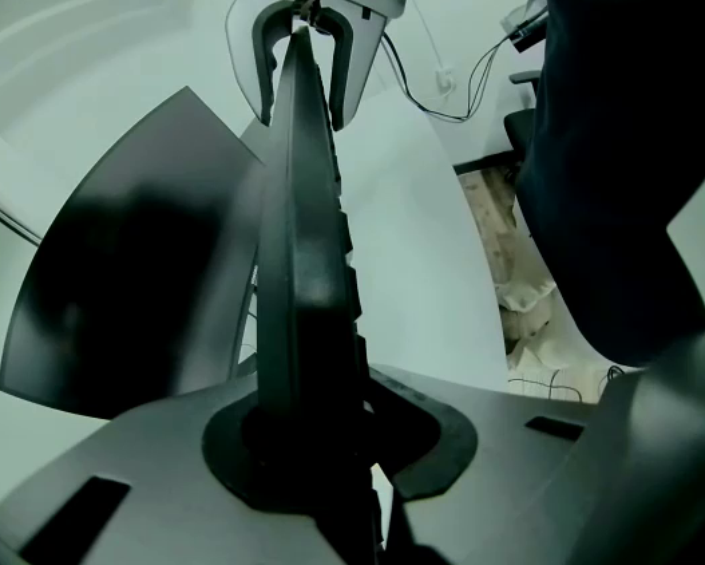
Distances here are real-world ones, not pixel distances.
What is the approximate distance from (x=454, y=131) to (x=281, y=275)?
5.832 ft

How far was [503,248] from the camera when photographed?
1.167m

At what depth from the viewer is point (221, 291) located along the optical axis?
332 millimetres

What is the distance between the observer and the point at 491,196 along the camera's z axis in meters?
1.324

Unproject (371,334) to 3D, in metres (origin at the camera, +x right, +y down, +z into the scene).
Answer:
(0.034, 0.092, 0.357)

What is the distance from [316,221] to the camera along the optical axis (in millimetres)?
81

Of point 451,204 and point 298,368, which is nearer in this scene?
point 298,368

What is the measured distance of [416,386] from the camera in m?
0.082

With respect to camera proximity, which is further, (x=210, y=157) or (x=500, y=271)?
(x=500, y=271)

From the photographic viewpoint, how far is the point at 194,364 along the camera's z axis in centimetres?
26.8

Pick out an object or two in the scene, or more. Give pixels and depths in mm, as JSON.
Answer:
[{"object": "keyboard", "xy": [300, 259], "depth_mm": 74}]

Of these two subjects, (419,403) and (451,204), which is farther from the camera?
(451,204)

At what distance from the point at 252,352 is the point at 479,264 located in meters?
0.511

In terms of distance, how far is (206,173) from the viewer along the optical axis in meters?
0.314

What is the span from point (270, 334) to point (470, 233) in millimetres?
390

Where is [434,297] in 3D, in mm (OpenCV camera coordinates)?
(139, 27, 335)

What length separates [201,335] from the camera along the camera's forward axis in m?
0.287

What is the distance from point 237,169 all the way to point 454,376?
0.597 meters
